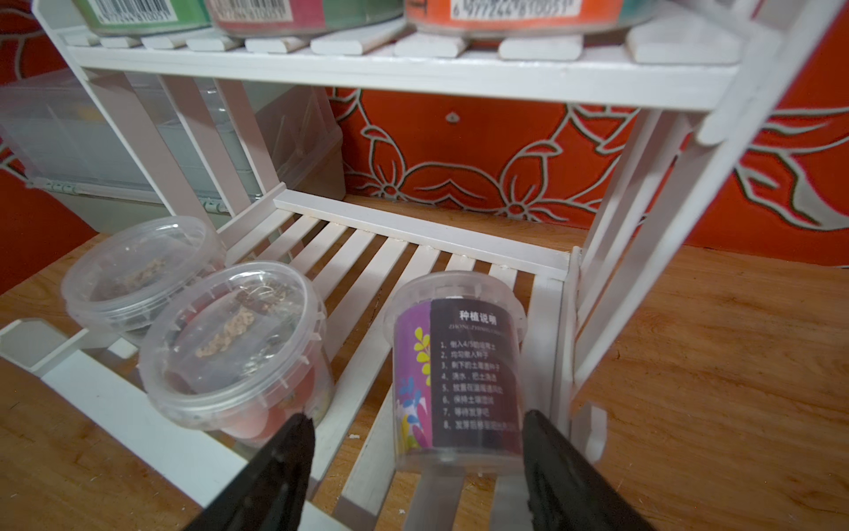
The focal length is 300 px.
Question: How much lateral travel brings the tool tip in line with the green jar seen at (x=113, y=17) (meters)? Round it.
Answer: left by 0.13 m

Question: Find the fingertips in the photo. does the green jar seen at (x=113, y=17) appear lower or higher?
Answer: higher

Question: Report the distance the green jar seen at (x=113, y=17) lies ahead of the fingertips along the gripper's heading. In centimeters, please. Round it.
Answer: 10 cm

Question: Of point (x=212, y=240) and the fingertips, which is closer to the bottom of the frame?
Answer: the fingertips

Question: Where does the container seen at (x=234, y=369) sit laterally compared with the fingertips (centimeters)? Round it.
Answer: left by 7 cm

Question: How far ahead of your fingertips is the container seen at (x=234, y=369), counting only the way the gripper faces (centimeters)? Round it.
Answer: 2 cm

